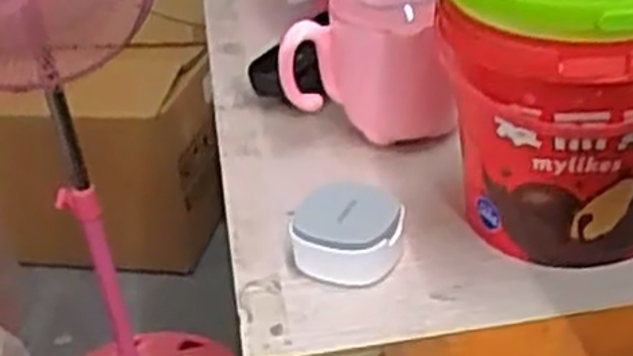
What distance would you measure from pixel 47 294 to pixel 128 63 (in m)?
0.394

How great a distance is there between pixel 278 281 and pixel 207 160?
1.106 metres

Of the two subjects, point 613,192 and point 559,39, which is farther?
point 613,192

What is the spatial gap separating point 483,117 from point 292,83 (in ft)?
0.554

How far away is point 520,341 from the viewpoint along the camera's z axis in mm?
453

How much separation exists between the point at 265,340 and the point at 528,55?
0.588 feet

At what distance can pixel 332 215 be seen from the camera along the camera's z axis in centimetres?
50.9

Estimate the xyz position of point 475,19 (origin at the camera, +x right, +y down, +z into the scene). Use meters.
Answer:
(0.070, -0.070, 0.448)

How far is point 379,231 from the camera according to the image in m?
0.497

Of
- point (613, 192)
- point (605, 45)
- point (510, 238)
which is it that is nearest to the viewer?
point (605, 45)

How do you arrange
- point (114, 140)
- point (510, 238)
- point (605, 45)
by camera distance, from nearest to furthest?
point (605, 45) < point (510, 238) < point (114, 140)

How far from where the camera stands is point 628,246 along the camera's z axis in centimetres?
49.8

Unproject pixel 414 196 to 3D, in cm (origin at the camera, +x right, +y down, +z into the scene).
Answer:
(5.5, 1.1, 56.4)

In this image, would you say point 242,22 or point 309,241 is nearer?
point 309,241

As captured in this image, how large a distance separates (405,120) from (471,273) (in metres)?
0.130

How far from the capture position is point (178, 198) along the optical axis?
5.392 feet

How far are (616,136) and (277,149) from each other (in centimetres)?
23.3

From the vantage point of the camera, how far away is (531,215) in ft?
1.609

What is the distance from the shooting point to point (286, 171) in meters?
0.599

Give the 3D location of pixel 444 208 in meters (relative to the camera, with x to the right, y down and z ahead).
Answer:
(0.070, 0.017, 0.551)

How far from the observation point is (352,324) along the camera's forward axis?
48.4cm

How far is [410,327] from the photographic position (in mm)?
477

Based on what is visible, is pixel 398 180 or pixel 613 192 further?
pixel 398 180
